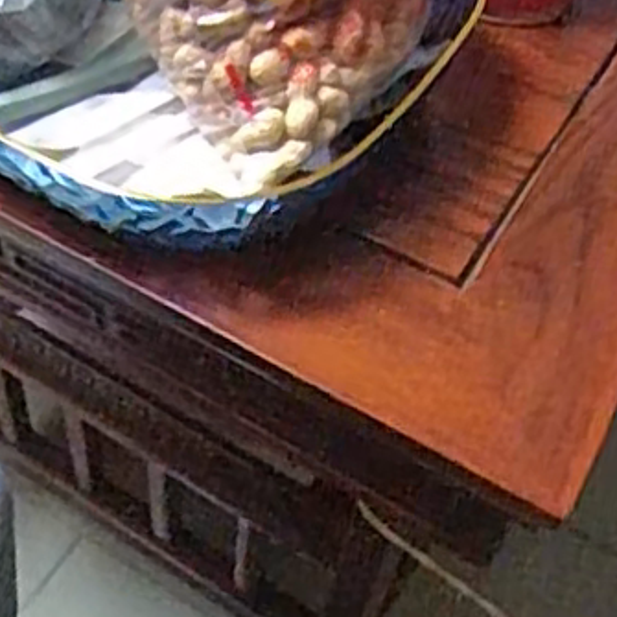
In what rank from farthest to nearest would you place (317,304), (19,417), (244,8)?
(19,417) → (317,304) → (244,8)

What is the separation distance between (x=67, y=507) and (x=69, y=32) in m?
0.786

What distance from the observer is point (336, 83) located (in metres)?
0.411

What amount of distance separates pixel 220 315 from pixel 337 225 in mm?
72

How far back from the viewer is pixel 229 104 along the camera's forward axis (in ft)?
1.330

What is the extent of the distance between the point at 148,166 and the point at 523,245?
6.25 inches

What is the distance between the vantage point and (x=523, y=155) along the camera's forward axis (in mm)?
494

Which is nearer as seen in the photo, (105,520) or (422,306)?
(422,306)

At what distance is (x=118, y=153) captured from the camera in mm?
422

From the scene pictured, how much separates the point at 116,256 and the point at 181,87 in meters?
0.072

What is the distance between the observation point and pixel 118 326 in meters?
0.827

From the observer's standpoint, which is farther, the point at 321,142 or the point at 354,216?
the point at 354,216

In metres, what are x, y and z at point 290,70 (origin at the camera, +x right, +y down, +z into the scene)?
(-0.007, -0.087, 0.401)

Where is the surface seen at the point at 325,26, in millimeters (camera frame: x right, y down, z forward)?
(6, -104, 404)

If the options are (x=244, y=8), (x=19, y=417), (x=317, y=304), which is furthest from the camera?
(x=19, y=417)

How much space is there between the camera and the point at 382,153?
49.2 cm

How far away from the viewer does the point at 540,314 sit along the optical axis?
0.442m

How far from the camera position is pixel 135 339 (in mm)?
827

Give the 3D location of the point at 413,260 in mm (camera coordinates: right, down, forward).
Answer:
(42, -20, 454)

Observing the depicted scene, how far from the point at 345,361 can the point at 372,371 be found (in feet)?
0.036

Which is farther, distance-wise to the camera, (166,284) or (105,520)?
(105,520)

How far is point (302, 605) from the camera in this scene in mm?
1059

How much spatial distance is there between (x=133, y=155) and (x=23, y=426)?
0.727 m
